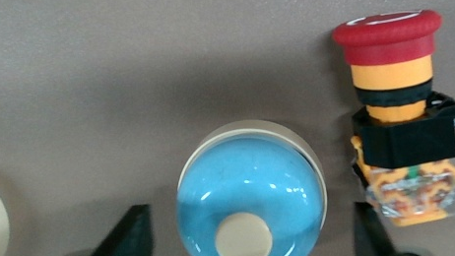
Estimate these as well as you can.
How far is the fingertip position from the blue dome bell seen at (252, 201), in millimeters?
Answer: approx. 36 mm
